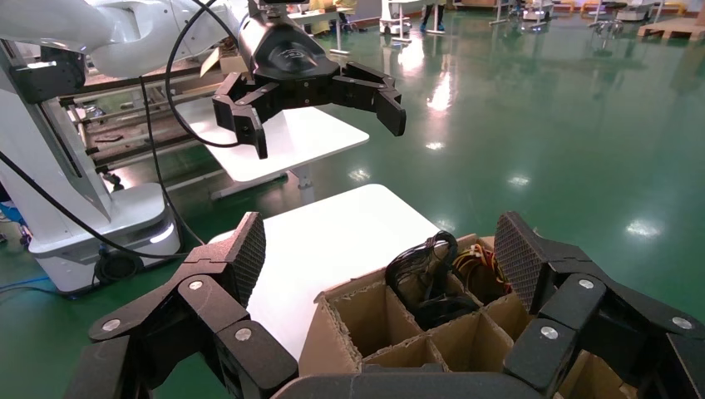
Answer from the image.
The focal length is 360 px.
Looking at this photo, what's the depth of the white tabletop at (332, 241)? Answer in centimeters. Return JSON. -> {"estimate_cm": 100.9}
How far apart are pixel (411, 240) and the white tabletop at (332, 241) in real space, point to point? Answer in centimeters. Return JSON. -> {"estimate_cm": 21.5}
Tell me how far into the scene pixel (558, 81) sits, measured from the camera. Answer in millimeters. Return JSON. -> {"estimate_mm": 4397}
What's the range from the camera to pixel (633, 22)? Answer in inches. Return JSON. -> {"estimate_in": 277.3}
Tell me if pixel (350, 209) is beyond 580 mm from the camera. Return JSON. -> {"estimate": true}
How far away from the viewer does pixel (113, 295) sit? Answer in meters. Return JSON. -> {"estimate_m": 1.861}
